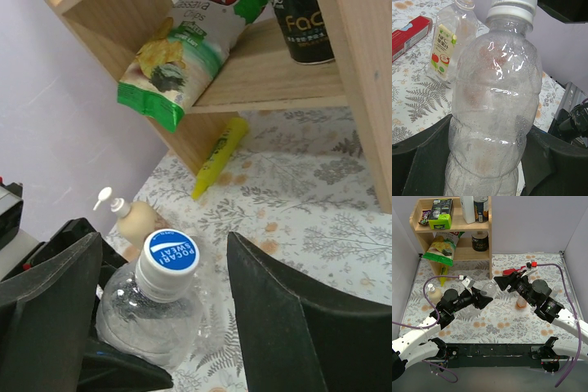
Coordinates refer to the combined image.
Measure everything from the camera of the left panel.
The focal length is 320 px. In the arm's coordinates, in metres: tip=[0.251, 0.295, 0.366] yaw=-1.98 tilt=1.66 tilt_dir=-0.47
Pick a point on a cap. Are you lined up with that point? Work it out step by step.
Cap: pixel (169, 263)
Going straight down, the gripper lands at: (195, 268)
Error right in the image: about -0.010 m
Error up in the image: about 0.003 m
Image right, in the arm's axes = (cos(yaw), sin(yaw)) = (cos(-1.98), sin(-1.98)) = (-0.398, -0.917)
Image up, in the arm's axes = (-sin(yaw), cos(yaw)) = (0.917, -0.398)
Move = error right * image right + error up * image up = -0.010 * (-0.398, -0.917) + 0.003 * (0.917, -0.398) = (0.007, 0.008) m
Goal = tip + move = (0.251, 0.295) + (0.007, 0.008) = (0.258, 0.303) m
Distance to move = sqrt(0.007^2 + 0.008^2) = 0.011 m
Lined up (within 0.02 m)? 0.011 < 0.02, so yes
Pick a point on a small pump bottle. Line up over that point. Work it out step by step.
Small pump bottle: pixel (130, 216)
Going straight down, the gripper lands at: (195, 268)
Error right in the image: about -0.229 m
Error up in the image: about 0.296 m
Image right, in the arm's axes = (cos(yaw), sin(yaw)) = (cos(-1.98), sin(-1.98)) = (-0.398, -0.917)
Image up, in the arm's axes = (-sin(yaw), cos(yaw)) = (0.917, -0.398)
Move = error right * image right + error up * image up = -0.229 * (-0.398, -0.917) + 0.296 * (0.917, -0.398) = (0.363, 0.092) m
Goal = tip + move = (0.251, 0.295) + (0.363, 0.092) = (0.614, 0.387) m
Distance to move = sqrt(0.363^2 + 0.092^2) = 0.374 m
Lined up to begin with (within 0.02 m)? 0.374 >= 0.02, so no
